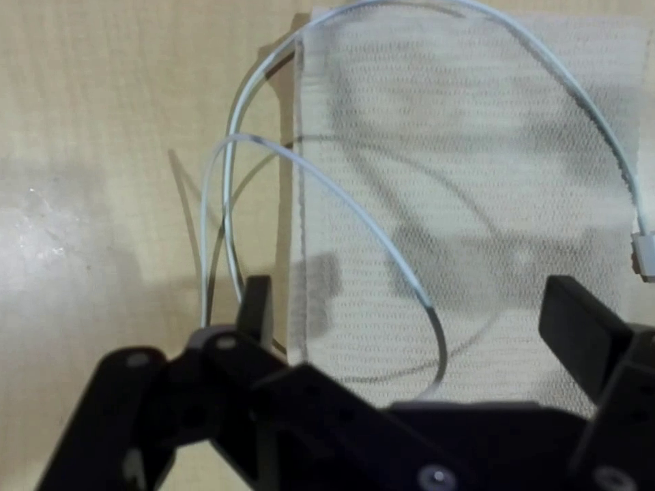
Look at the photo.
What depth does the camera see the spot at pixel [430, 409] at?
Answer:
roughly 9.9 cm
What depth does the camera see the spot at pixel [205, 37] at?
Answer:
roughly 26.7 cm
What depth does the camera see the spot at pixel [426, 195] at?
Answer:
roughly 26.5 cm
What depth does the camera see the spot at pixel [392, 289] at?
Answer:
roughly 26.7 cm
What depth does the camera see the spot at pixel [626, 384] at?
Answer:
roughly 9.4 cm
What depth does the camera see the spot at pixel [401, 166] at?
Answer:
roughly 26.4 cm
